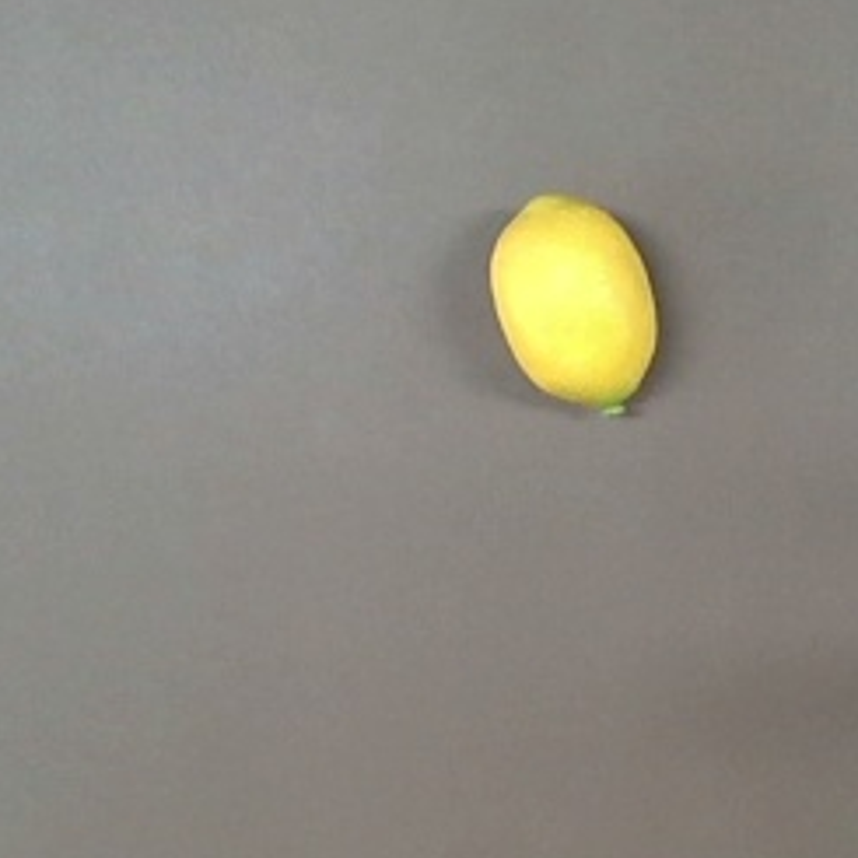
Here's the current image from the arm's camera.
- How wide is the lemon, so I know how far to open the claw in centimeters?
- 6.1 centimetres
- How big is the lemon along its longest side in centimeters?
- 9.3 centimetres
